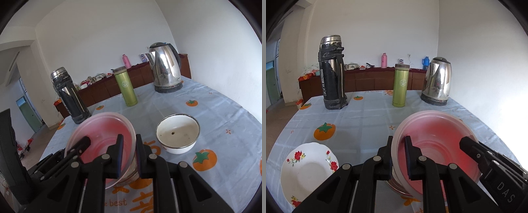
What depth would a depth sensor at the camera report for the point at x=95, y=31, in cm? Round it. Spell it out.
One hundred seventy-eight centimetres.
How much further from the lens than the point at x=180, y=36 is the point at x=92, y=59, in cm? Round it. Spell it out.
Fifty-eight centimetres.
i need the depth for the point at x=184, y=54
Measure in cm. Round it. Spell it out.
One hundred seventy-seven centimetres.
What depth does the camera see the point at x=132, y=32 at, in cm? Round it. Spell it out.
One hundred eighty-six centimetres.
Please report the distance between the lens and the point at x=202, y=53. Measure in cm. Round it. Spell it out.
One hundred twenty-two centimetres.
